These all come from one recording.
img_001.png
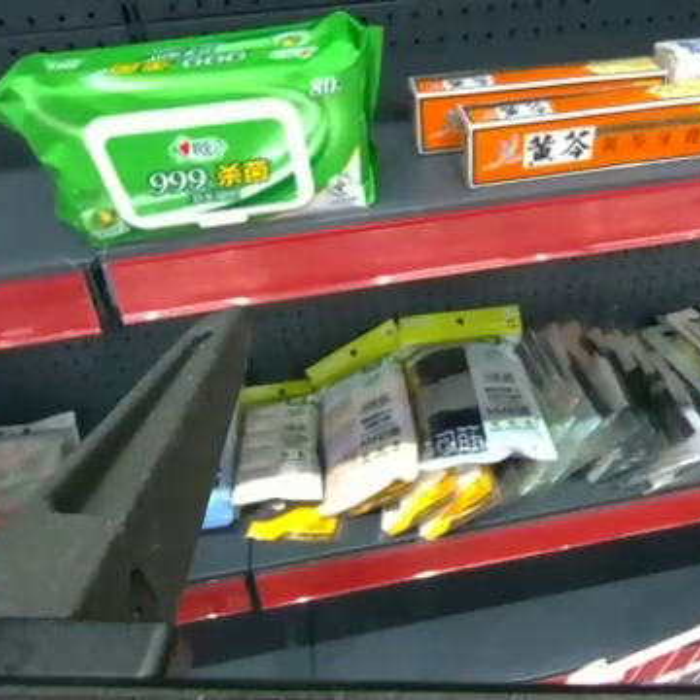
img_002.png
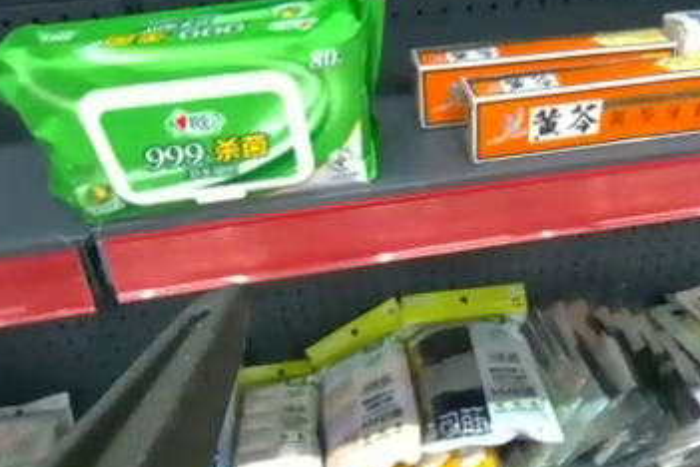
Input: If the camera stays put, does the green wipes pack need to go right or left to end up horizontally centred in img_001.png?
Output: Right.
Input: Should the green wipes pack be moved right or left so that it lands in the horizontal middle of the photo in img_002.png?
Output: Right.
